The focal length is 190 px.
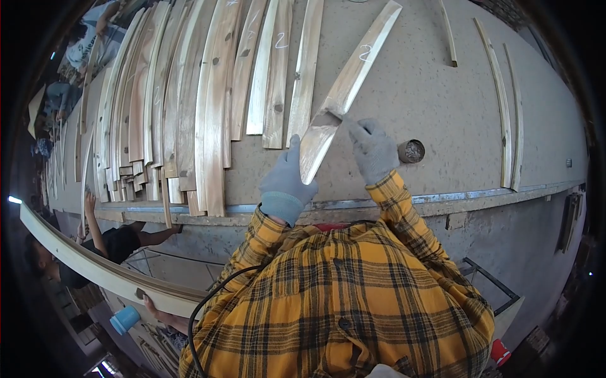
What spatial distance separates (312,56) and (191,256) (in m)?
1.724

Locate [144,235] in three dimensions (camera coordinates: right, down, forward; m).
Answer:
(-1.226, 0.345, 1.064)

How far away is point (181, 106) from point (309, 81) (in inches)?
13.77

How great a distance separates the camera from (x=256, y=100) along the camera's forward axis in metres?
0.453

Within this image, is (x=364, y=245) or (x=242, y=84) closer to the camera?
(x=364, y=245)

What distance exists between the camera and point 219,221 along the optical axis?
1.712ft

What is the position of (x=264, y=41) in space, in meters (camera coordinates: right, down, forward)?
(-0.115, -0.421, 0.423)

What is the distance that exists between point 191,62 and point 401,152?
0.621m

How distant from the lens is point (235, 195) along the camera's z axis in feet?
1.646

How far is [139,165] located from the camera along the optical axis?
1.330ft

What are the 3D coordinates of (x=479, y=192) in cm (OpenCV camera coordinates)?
(53.9, 0.9, 41.8)

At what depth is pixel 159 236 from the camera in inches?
48.24

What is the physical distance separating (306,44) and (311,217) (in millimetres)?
467

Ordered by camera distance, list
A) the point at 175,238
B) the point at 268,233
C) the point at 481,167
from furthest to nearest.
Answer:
the point at 175,238, the point at 481,167, the point at 268,233

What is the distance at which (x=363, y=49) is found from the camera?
343mm

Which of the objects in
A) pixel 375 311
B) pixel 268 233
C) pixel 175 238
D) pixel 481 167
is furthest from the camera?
pixel 175 238

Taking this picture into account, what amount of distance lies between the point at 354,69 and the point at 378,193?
26.4 cm

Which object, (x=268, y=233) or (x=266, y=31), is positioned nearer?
(x=268, y=233)

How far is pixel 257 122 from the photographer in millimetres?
460

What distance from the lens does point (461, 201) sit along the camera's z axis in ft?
1.421

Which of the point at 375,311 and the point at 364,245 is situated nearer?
the point at 375,311

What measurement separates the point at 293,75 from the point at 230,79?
17.1cm

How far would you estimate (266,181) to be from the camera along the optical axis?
1.004 feet
